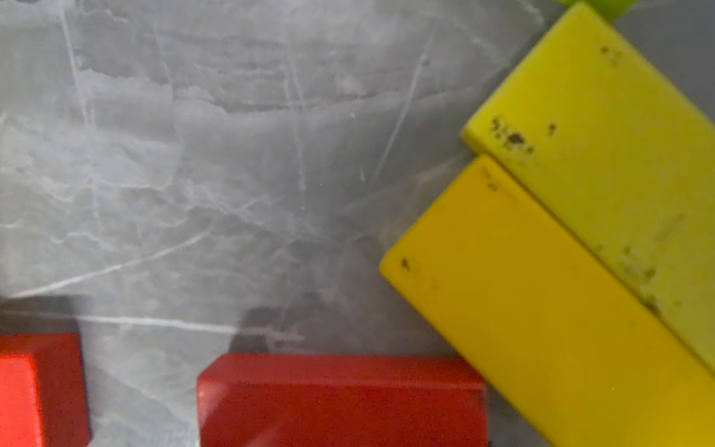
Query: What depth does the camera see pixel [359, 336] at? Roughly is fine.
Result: 10 centimeters.
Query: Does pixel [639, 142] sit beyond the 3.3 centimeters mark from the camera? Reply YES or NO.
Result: YES.
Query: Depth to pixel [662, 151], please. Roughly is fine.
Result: 8 centimeters.
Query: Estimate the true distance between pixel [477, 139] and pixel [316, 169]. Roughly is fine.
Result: 4 centimeters.
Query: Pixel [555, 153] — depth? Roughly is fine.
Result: 8 centimeters.
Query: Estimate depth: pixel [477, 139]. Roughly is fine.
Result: 8 centimeters.
